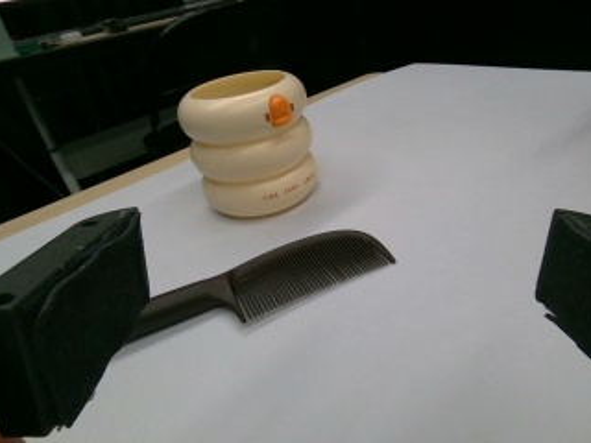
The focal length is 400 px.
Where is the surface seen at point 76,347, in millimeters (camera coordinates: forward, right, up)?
(69, -37, -21)

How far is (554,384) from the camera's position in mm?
169

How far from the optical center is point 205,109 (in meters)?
0.291

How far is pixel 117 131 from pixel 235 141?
155.3 centimetres

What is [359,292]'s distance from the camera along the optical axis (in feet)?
0.780

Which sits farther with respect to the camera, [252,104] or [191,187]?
[191,187]

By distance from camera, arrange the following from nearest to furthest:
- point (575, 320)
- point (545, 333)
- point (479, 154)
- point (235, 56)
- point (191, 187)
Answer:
point (575, 320) < point (545, 333) < point (479, 154) < point (191, 187) < point (235, 56)

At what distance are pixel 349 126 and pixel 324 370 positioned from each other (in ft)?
1.105

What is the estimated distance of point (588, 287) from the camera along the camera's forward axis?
2.91 inches

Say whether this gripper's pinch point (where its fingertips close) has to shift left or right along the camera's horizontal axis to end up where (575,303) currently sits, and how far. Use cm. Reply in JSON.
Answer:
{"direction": "right", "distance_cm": 4.1}

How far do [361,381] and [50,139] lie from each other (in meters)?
1.671

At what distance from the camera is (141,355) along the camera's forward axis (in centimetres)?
22.5

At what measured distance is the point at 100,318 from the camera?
0.076 meters

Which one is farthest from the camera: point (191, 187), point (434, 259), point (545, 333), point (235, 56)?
point (235, 56)

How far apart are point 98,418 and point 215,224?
0.169m

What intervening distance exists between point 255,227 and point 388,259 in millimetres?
111

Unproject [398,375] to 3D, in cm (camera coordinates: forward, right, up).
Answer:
(18.7, 4.8, -7.3)

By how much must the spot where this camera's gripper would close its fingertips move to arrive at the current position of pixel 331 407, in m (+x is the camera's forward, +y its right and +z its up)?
(0.068, 0.001, -0.082)

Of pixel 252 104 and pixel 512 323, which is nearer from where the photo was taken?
pixel 512 323

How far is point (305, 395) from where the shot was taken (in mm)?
186

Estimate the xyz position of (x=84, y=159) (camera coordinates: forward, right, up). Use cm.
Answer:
(163.3, -84.2, 24.7)

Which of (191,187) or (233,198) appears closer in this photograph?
(233,198)

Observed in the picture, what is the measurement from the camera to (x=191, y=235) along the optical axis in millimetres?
325

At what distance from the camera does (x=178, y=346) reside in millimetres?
226

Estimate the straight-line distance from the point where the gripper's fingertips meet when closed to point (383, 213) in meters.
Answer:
0.203

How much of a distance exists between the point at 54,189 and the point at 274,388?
192.5 cm

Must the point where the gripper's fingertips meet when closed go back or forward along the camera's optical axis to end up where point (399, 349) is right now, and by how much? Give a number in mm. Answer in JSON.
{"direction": "forward", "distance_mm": 88}
